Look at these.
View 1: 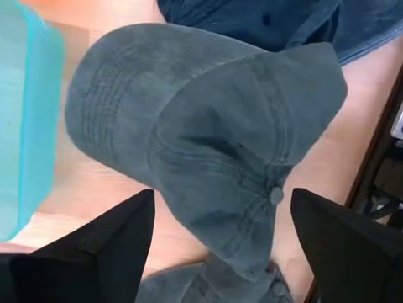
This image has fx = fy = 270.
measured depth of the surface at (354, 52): 0.232 m.
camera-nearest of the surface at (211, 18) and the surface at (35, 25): The surface at (35, 25).
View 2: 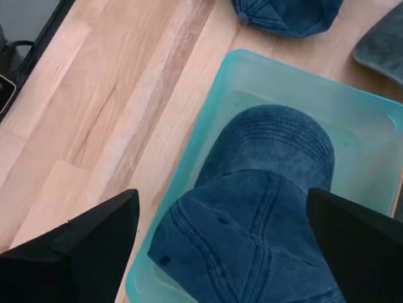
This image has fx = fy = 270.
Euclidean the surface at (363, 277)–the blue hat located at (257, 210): 0.164 m.
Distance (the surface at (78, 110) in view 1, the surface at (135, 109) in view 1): 0.051 m.
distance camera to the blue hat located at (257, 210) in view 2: 0.239 m.
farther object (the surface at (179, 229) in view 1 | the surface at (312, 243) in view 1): The surface at (179, 229) in view 1.
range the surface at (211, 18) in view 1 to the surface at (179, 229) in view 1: 0.214 m.
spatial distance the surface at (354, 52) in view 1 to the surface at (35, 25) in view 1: 0.253 m.
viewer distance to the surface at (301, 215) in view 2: 0.237 m.
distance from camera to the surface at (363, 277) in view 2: 0.076 m.
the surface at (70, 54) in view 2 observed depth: 0.355 m.
